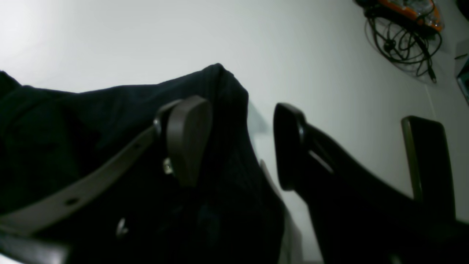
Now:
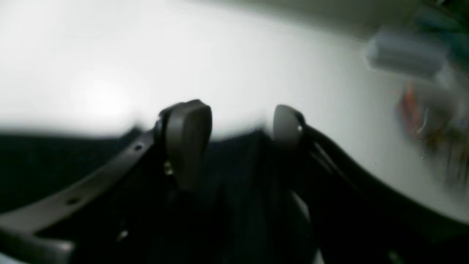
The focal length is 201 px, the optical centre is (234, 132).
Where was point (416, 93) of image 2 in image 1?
out of view
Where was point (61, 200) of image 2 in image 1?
on the gripper
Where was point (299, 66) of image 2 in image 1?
out of view
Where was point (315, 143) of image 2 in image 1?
on the gripper
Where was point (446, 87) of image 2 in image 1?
out of view
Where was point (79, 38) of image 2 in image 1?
out of view
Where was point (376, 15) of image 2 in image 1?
out of view
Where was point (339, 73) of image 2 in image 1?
out of view
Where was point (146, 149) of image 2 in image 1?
on the gripper
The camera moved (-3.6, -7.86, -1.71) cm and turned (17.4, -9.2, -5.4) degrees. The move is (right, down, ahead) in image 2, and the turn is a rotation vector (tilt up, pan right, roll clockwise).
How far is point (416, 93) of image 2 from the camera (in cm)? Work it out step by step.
Match in image 1: out of view, so can't triangulate
Estimated depth ≈ 42.8 cm
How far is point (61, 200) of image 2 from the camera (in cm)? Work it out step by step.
Match in image 1: it moves with the camera, so can't triangulate
Estimated depth ≈ 5.3 cm
